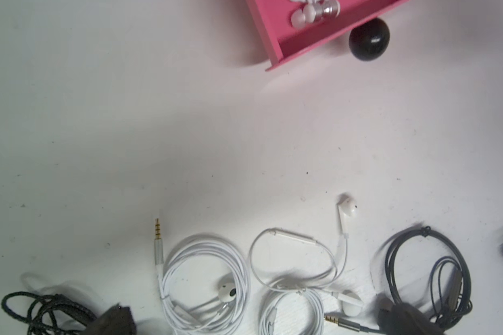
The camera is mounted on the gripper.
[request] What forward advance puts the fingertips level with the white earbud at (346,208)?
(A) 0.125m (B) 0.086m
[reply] A
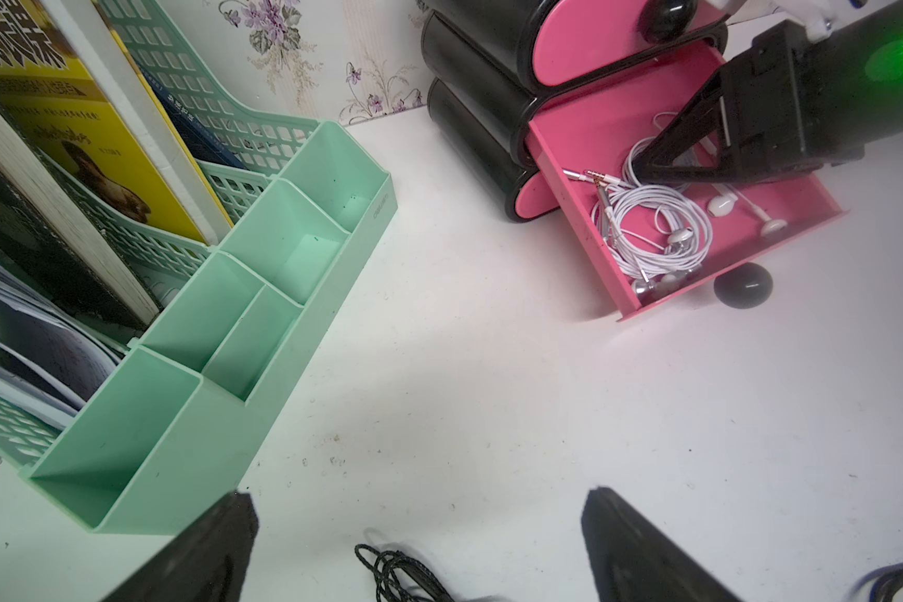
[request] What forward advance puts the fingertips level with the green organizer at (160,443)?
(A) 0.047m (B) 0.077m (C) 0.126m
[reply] B
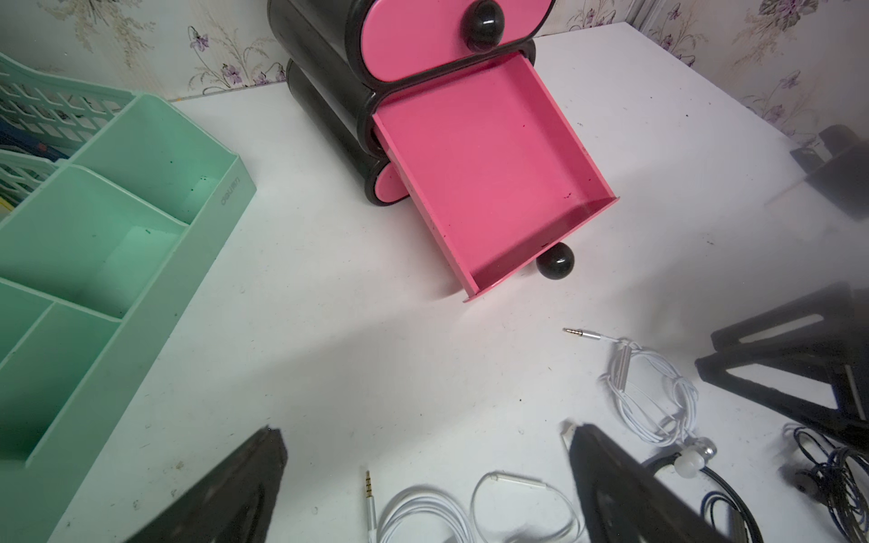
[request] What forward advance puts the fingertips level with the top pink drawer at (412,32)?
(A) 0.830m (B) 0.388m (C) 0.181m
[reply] C
